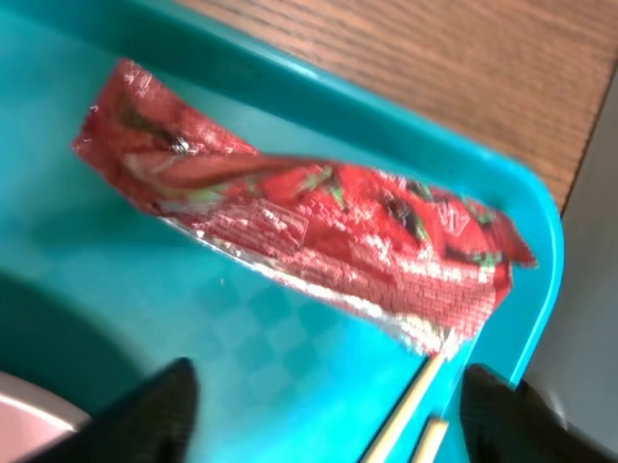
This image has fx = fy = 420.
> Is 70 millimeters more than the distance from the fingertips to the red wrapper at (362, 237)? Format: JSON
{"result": true}
